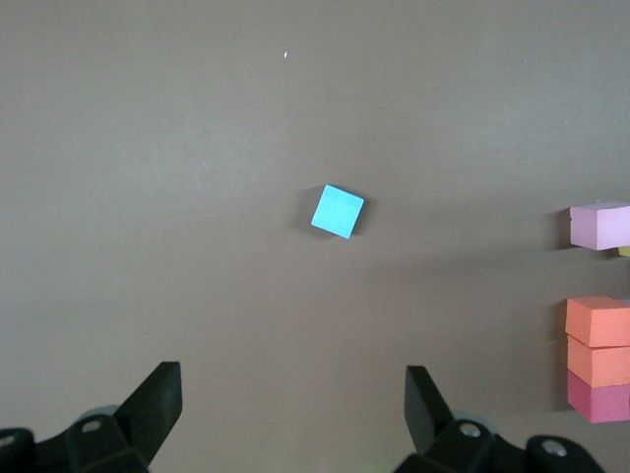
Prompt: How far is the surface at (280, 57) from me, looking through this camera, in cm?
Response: I'd estimate 57.1 centimeters.

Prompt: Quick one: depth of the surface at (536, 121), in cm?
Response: Looks like 57.8 centimeters.

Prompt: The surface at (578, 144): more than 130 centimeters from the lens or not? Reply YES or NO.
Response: NO

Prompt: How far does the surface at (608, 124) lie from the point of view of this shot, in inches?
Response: It's 22.7 inches away.

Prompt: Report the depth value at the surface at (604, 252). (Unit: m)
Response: Estimated at 0.609 meters.

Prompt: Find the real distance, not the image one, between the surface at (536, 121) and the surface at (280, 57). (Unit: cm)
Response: 40.3 centimeters or so.

